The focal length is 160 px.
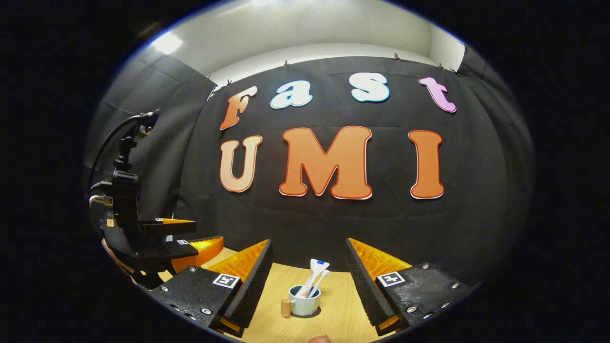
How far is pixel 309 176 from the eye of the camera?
554 millimetres

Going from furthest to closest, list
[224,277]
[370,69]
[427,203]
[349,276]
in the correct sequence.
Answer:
[370,69], [349,276], [427,203], [224,277]

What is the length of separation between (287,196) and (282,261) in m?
0.329

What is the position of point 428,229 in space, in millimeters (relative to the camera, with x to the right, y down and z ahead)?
(451, 224, 397)

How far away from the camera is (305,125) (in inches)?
23.41

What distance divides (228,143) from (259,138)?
0.211 meters

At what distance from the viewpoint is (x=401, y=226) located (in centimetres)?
43.7

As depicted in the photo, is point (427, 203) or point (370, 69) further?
point (370, 69)

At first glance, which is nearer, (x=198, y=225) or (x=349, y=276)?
(x=349, y=276)

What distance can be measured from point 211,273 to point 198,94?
1282 millimetres

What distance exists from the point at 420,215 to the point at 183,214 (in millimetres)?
1191

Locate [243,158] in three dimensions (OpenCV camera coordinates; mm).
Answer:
(-304, -97, 675)

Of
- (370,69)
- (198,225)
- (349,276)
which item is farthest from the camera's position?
(198,225)

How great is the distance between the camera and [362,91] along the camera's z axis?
1.764 ft

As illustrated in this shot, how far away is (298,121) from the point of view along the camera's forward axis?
0.609 meters

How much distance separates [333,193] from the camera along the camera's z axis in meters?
0.520

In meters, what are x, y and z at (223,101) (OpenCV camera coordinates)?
(-0.587, -0.593, 0.824)

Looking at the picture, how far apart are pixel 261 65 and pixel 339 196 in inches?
45.72

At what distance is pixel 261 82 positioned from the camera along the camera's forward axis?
0.748 m

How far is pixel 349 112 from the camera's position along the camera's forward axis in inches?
21.43

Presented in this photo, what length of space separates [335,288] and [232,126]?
38.57 inches

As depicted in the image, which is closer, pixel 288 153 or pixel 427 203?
pixel 427 203

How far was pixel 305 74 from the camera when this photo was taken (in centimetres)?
66.1
